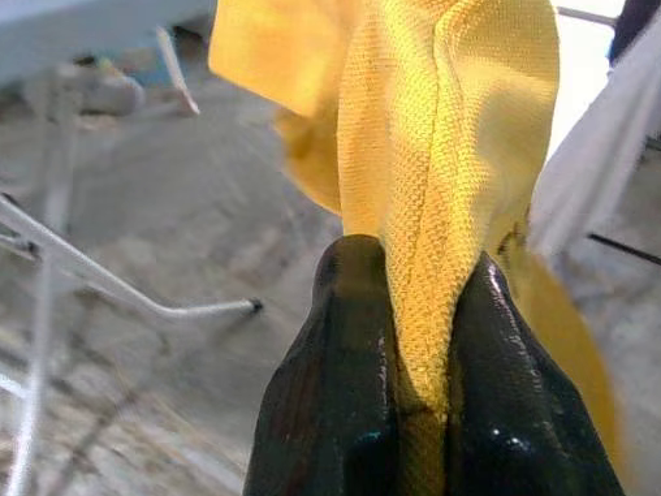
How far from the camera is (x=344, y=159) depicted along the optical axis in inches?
4.74

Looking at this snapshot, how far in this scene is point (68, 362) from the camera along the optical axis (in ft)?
3.260

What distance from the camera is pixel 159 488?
0.840 m

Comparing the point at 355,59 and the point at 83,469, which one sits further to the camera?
the point at 83,469

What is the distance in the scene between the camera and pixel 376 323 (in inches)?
2.48

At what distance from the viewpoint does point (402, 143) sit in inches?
3.23

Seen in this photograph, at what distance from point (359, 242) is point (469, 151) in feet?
0.072

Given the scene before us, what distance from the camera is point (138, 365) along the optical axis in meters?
0.993

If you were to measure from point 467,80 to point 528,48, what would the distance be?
30mm

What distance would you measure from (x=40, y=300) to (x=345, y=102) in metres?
0.758

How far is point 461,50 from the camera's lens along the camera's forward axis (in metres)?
0.101

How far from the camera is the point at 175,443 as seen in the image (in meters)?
0.891

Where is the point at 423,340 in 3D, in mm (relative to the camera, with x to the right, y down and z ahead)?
(12, 11, 65)

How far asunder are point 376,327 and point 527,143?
0.078 meters

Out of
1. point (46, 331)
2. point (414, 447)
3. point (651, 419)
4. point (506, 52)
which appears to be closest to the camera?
point (414, 447)

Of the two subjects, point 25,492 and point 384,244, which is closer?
point 384,244

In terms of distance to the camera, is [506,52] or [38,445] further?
[38,445]

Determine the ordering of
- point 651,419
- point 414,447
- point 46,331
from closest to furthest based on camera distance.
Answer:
point 414,447 → point 46,331 → point 651,419

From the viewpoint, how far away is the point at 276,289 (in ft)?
3.764

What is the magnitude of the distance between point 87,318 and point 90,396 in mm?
183

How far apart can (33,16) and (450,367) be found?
430 mm

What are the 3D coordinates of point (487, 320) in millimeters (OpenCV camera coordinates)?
(19, 9, 63)

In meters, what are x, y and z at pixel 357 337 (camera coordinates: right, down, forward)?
(0.003, 0.010, 0.061)
